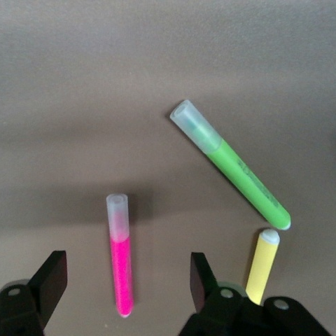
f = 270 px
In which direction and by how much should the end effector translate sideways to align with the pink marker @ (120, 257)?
Left 0.4 inches.
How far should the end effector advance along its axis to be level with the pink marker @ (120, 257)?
2.4 inches.
